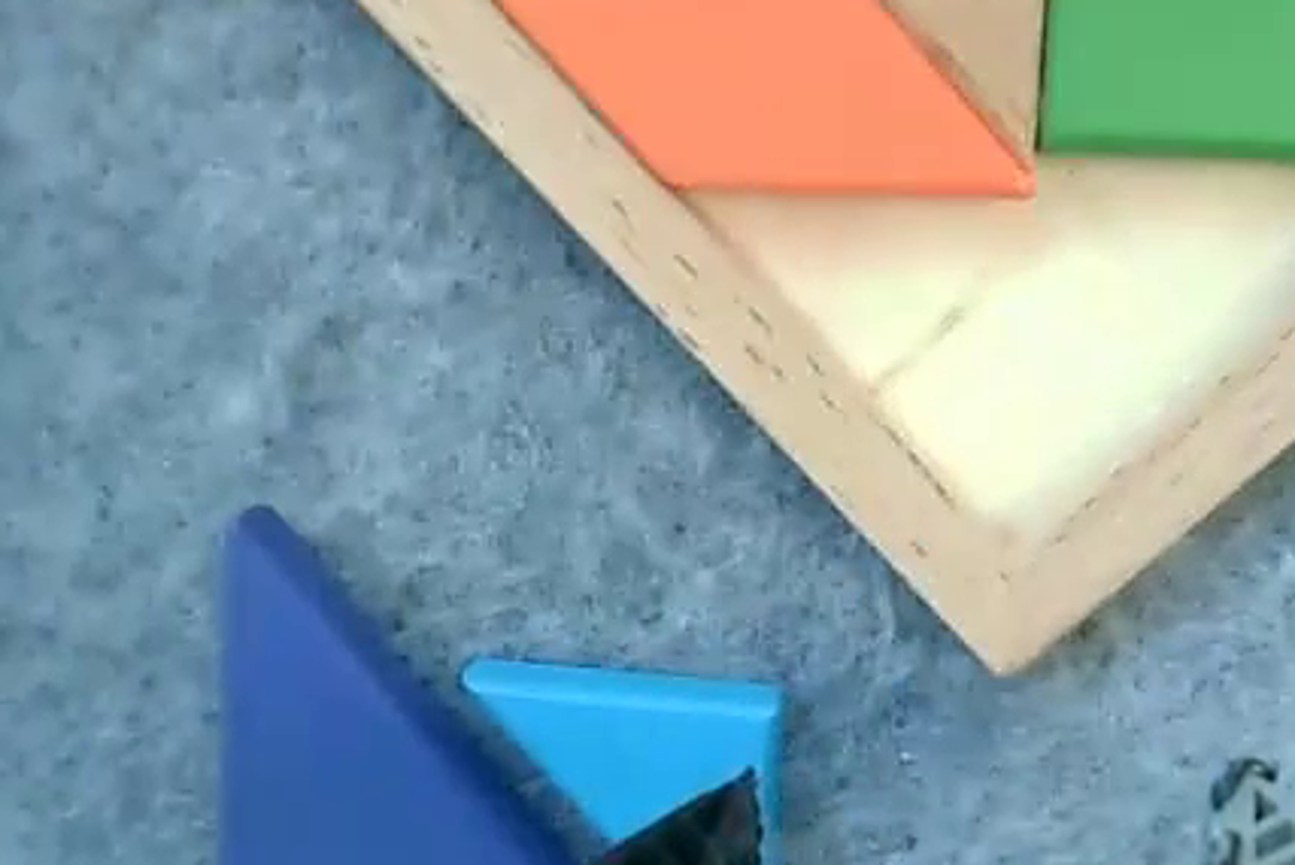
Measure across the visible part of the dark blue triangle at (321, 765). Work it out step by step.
True size: about 3.1 cm
Edges: (219, 854), (419, 682)
Size in the image = sqrt((419 - 219)^2 + (854 - 682)^2) = 264 px
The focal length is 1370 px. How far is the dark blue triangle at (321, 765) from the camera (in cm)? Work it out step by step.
Depth = focal length * true size / size in the image = 1370 * 3.1 / 264 = 16.1 cm
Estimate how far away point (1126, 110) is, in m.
0.123
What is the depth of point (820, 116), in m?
0.125
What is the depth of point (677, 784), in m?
0.146
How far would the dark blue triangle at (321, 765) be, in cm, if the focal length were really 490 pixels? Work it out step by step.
Depth = focal length * true size / size in the image = 490 * 3.1 / 264 = 5.8 cm
